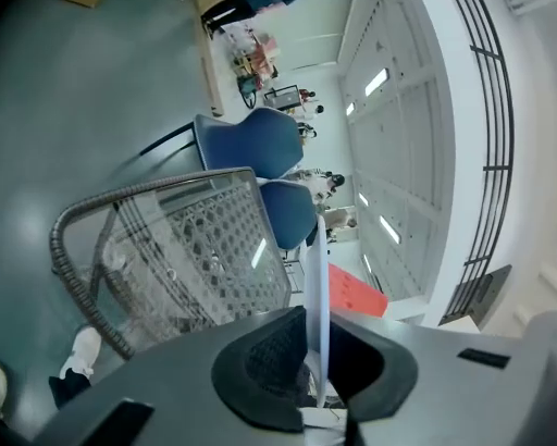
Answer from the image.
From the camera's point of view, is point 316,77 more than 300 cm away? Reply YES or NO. YES
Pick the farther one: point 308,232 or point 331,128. Point 331,128, I'd say.
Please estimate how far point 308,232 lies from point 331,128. About 599 cm, straight-line.
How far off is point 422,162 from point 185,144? It's about 306 cm.
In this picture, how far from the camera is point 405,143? Point 405,143 sits about 223 cm away.
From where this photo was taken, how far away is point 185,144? It's 110 cm away.
